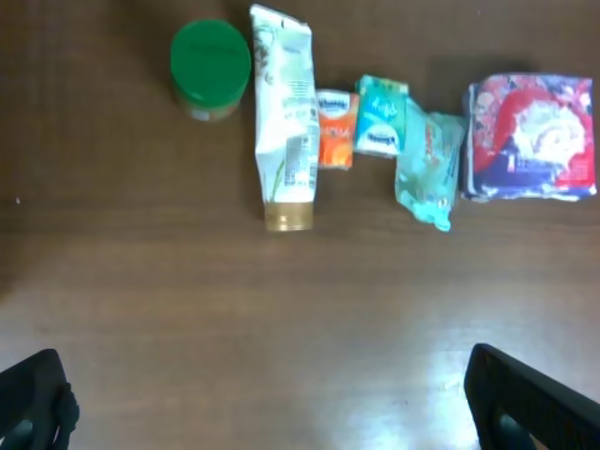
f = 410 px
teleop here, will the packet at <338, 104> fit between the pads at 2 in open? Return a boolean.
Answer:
true
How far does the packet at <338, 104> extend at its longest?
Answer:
around 3.0 in
